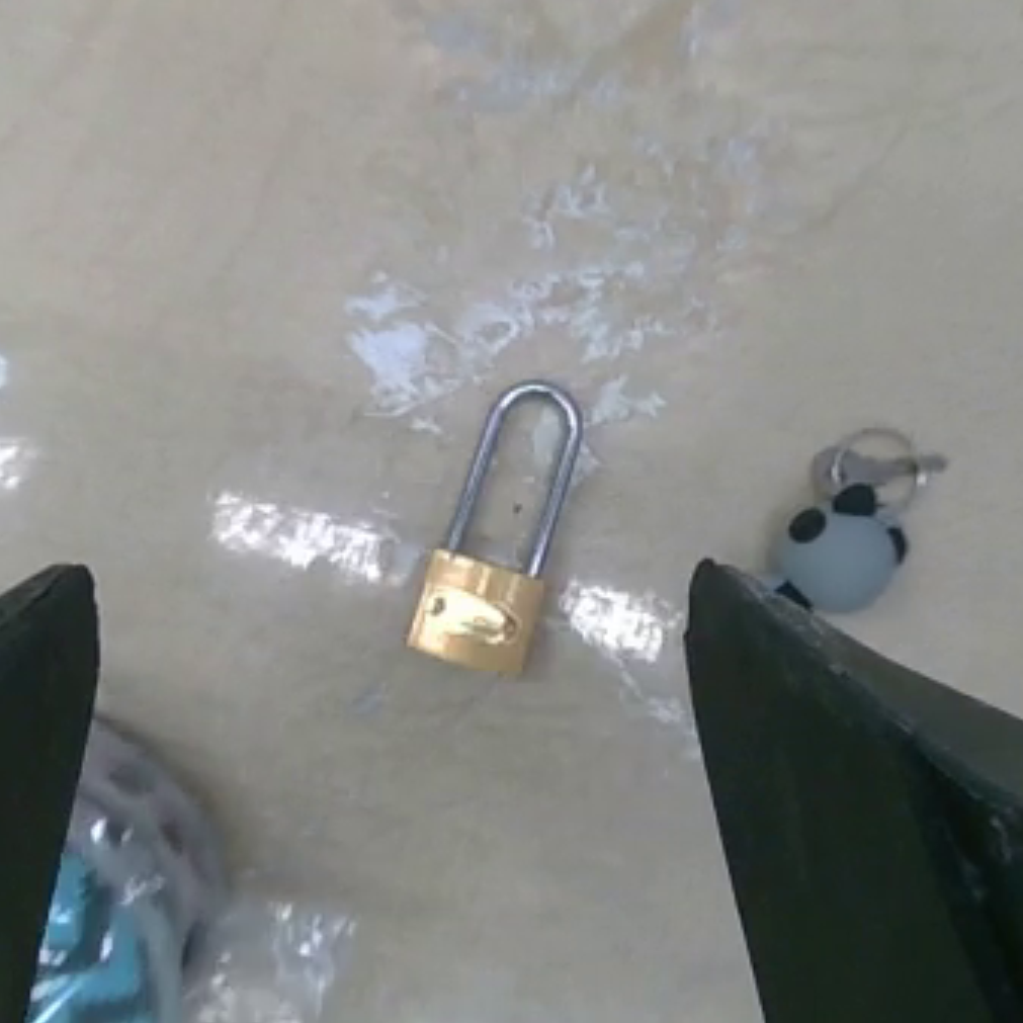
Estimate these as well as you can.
Q1. In the real world, how wide is the brass padlock? Report lengths in mm.
A1. 25

Q2. Need depth of the brass padlock from the camera. Report lengths in mm.
A2. 293

Q3. Could you tell me how long the brass padlock is in the real world? Report lengths in mm.
A3. 74

